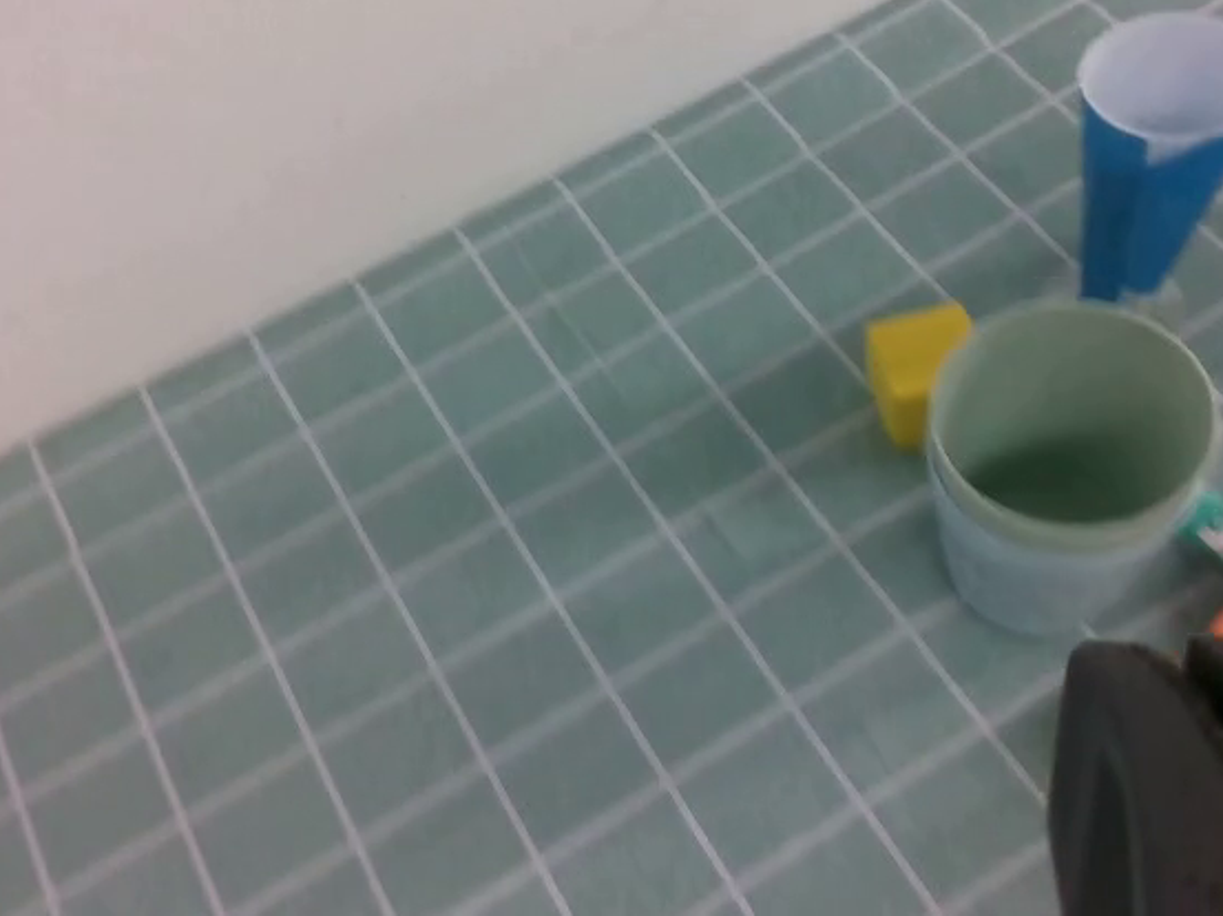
Planning a pinch grasp on the green cup seen at 1073,412: how wide is it (mm)? Answer in JSON.
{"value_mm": 101}
